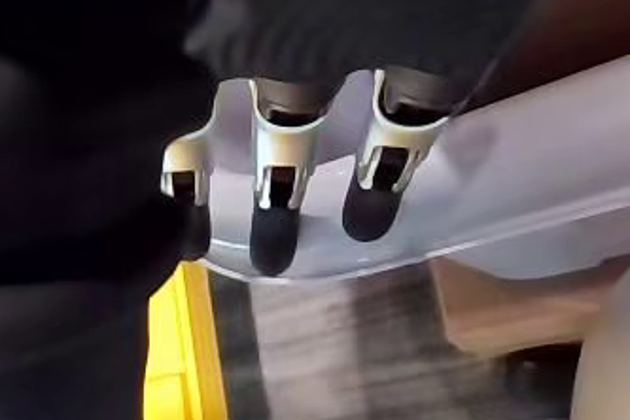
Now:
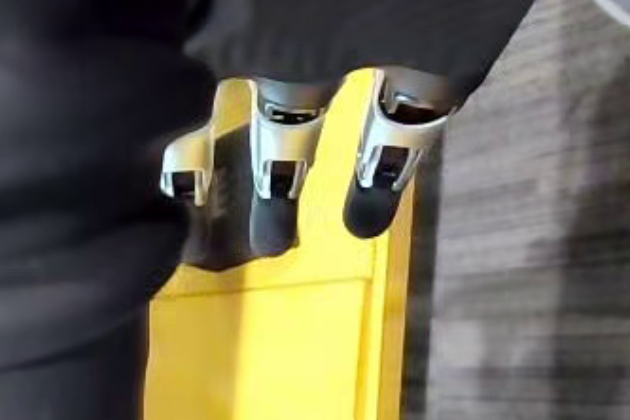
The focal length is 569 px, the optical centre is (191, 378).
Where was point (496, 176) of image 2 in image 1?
hidden
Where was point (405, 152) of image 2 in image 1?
on the gripper
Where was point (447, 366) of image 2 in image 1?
out of view
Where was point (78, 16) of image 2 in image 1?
on the gripper
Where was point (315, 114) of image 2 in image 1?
on the gripper
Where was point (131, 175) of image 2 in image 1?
on the gripper
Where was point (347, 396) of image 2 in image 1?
out of view
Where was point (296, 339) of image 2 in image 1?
out of view
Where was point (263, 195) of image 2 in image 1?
on the gripper
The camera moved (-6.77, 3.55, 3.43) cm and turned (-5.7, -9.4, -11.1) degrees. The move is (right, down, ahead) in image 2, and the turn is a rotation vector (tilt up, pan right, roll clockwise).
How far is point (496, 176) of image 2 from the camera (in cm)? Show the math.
Same point in image 1: hidden, so can't triangulate
Depth ≈ 63.8 cm
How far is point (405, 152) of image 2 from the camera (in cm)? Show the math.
Same point in image 1: it moves with the camera, so can't triangulate
Depth ≈ 14.2 cm
